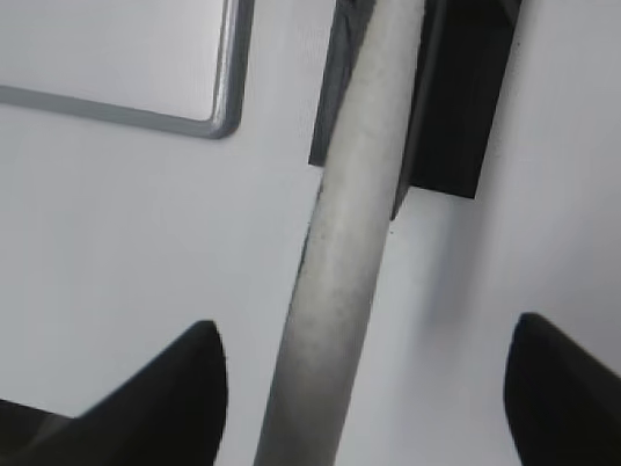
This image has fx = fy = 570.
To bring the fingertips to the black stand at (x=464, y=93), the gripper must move 4.5 centimeters to the right, 3.1 centimeters up and 15.1 centimeters forward.
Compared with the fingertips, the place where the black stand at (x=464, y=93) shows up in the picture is higher.
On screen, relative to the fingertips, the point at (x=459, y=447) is lower.
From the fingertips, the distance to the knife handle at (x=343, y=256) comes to 2.4 centimeters.
